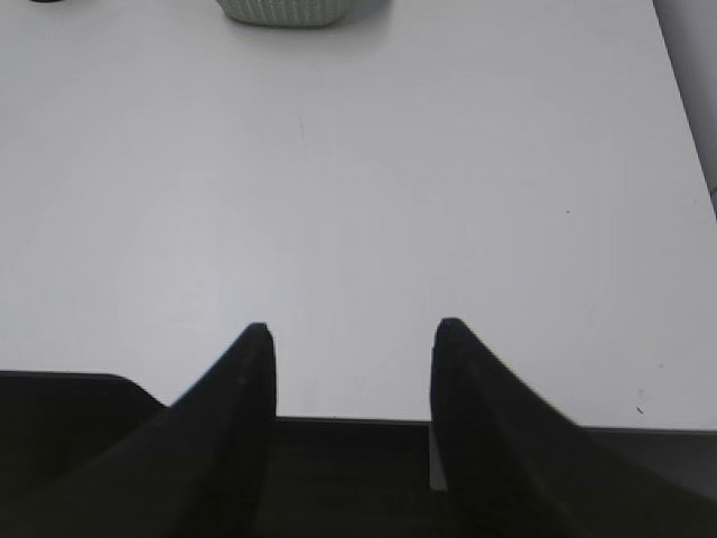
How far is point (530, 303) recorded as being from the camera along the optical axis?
1.267 feet

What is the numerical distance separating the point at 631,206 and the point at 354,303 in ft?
0.735

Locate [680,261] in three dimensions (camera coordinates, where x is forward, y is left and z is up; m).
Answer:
(0.400, -0.231, -0.009)

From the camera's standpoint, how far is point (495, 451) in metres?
0.077

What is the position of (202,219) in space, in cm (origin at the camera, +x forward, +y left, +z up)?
(41.9, 12.1, 2.2)

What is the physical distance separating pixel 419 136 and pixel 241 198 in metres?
0.153

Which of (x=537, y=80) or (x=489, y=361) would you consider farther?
(x=537, y=80)

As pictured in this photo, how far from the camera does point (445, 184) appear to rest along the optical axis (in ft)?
1.415

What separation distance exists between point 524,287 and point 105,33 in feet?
1.413

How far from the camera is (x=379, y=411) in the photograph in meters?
0.352

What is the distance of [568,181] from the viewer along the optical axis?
0.432 metres

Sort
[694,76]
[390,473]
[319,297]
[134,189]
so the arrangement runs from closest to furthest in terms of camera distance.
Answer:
[390,473]
[319,297]
[134,189]
[694,76]

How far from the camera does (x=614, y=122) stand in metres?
0.456

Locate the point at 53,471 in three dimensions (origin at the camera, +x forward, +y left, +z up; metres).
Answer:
(0.337, 0.187, -0.135)

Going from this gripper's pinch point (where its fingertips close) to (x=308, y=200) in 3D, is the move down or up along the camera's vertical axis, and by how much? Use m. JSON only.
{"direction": "up", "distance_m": 0.063}

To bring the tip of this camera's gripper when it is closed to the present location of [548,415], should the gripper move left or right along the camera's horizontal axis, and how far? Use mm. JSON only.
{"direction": "right", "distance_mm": 29}

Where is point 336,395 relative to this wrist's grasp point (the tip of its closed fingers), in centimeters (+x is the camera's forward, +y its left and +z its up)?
(23.6, 1.5, -7.0)

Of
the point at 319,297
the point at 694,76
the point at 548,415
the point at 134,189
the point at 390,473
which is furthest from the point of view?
the point at 694,76

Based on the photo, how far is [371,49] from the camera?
0.495m

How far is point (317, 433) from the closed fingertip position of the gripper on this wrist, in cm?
25.0

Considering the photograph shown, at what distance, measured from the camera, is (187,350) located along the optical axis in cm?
37.2

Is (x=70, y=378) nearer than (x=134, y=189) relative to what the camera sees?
Yes

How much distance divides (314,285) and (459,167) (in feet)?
0.497

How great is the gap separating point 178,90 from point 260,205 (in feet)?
0.461

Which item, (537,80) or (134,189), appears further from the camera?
(537,80)

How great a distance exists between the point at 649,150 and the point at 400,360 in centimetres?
26.7

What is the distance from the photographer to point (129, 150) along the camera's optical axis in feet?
1.469
